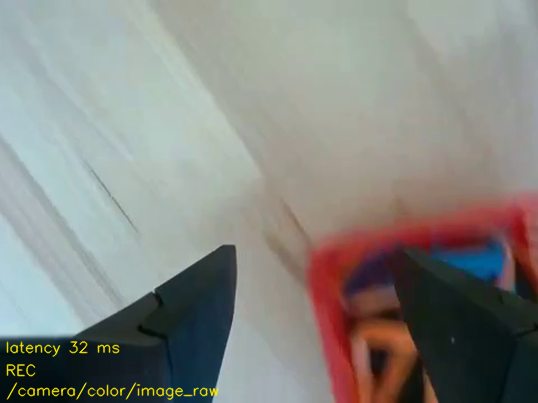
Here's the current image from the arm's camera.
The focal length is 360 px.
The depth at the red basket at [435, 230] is 17.1 centimeters.
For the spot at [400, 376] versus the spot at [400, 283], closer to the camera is the spot at [400, 283].
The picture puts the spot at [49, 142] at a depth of 17.6 centimeters.
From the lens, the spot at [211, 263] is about 9.1 centimeters away.
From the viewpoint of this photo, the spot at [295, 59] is 16.5 centimeters away.
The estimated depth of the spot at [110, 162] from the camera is 17.6 centimeters.
